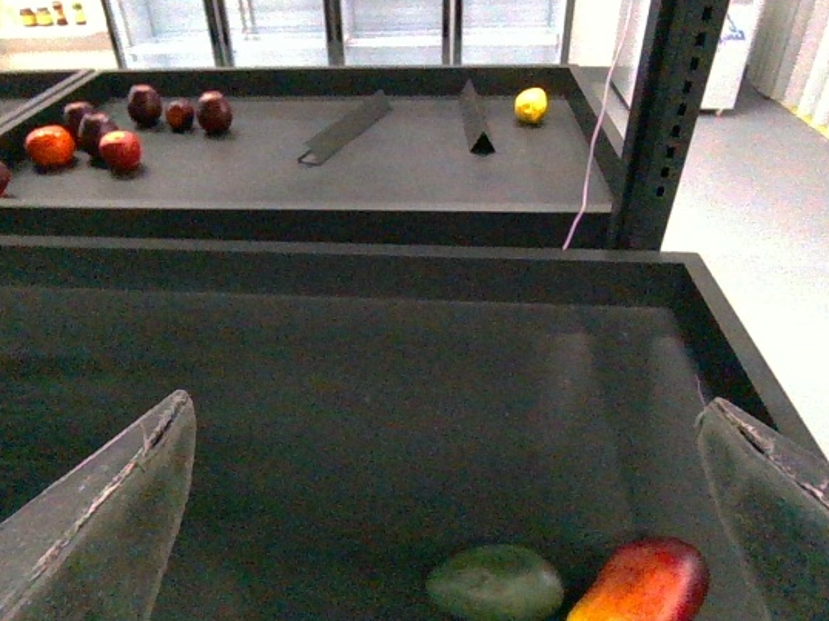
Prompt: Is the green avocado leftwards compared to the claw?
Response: No

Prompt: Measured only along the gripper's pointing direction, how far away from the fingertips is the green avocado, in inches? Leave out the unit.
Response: 7.7

